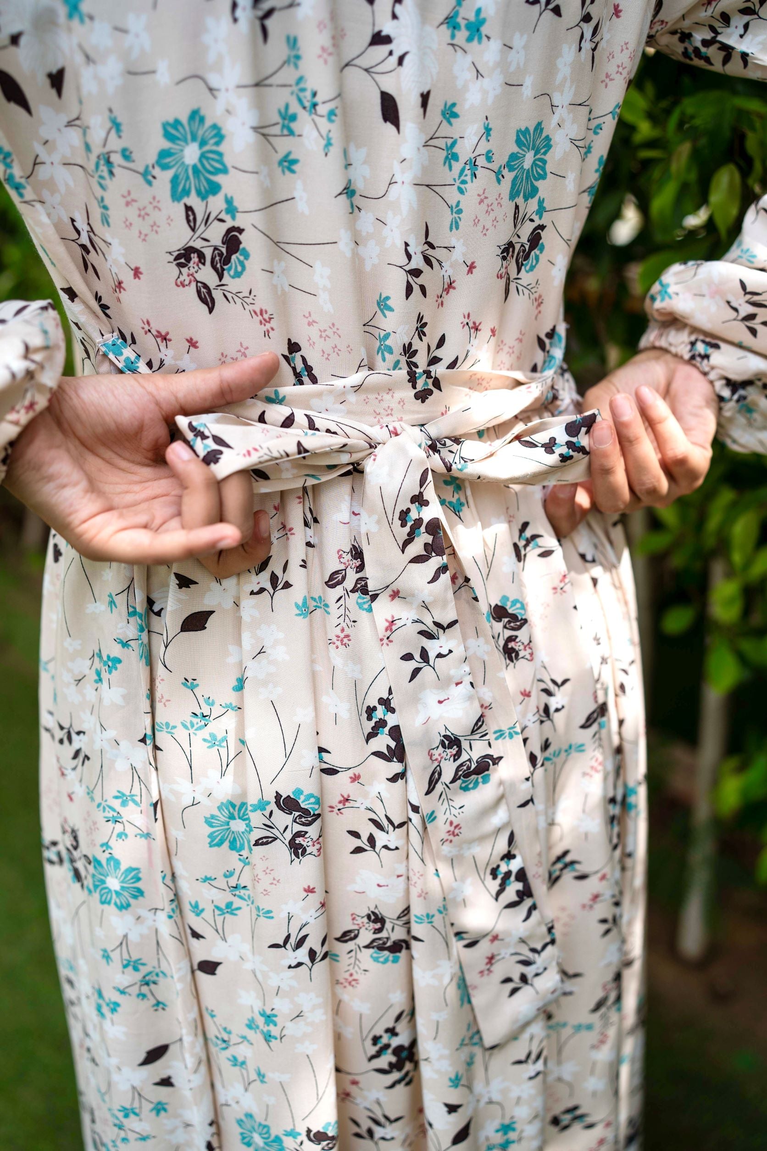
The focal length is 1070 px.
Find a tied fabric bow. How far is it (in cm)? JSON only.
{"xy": [434, 635], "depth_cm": 60.4}
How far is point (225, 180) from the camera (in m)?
0.537
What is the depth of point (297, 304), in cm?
57.1
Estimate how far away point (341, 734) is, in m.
0.605
